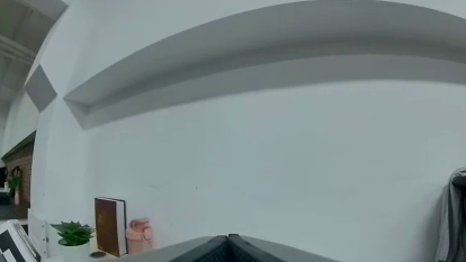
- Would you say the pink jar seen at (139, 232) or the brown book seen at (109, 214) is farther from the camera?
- Looks like the brown book.
